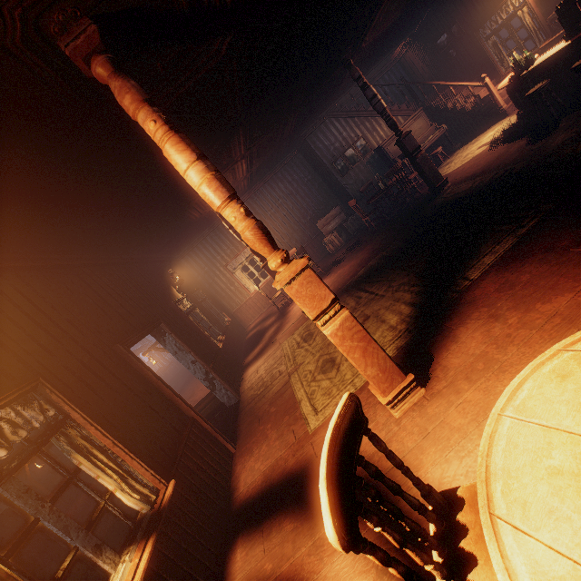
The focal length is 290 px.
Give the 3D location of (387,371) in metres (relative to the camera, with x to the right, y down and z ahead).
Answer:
(0.87, 0.73, 2.62)

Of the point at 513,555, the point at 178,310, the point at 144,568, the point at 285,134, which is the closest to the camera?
the point at 513,555

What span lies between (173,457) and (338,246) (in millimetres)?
8906

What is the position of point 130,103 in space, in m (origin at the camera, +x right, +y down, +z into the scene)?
(-1.20, -1.40, 2.17)

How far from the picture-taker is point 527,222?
3523 millimetres

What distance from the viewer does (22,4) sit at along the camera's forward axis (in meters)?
1.73

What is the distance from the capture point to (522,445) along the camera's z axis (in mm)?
1054

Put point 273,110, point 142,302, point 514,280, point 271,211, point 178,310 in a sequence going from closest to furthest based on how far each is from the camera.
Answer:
point 514,280, point 142,302, point 273,110, point 178,310, point 271,211

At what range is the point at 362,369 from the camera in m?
2.59

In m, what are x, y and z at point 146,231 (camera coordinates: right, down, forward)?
(-3.21, -1.33, 6.48)

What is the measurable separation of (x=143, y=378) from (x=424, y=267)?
4455 mm

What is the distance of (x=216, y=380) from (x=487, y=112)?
35.5 ft

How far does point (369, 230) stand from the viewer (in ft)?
32.2

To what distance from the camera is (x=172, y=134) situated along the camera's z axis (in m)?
2.23

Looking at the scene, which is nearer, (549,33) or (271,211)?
(549,33)

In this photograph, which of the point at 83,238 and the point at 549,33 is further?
the point at 549,33

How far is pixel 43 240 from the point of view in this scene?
151 inches

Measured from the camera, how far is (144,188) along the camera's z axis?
477 centimetres

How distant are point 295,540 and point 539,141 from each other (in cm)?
720

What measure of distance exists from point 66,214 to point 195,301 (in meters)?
5.46

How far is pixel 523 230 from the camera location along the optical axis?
3.48 m

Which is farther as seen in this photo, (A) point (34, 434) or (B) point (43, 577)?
(A) point (34, 434)

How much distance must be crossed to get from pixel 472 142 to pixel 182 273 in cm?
1040
